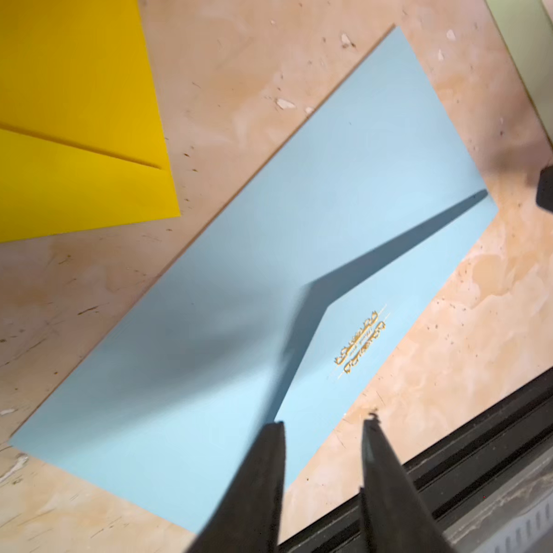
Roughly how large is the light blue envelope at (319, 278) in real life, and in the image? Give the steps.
Physical size ≈ 22.2 cm
Opposite edges: (118, 495), (456, 132)
Size in the image = √((456 - 118)² + (495 - 132)²) = 496 px
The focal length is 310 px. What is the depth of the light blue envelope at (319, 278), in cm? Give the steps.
Depth = focal length × physical size / size in the image = 310 × 22.2 / 496 = 13.9 cm
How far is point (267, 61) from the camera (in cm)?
12.4
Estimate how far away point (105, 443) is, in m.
0.12
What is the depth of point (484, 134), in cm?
17.2
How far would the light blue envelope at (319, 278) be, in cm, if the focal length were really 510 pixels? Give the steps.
Depth = focal length × physical size / size in the image = 510 × 22.2 / 496 = 22.8 cm
